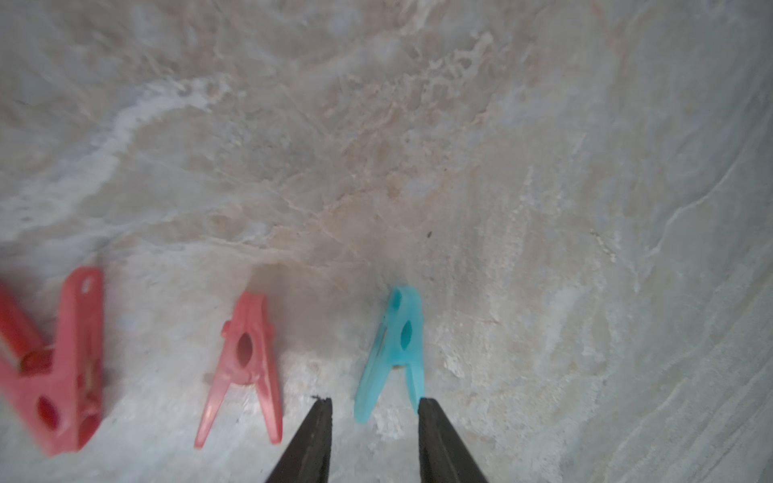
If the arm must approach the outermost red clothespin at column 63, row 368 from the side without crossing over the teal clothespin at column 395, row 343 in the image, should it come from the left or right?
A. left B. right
A
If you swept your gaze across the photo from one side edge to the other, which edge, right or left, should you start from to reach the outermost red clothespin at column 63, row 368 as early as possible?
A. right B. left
B
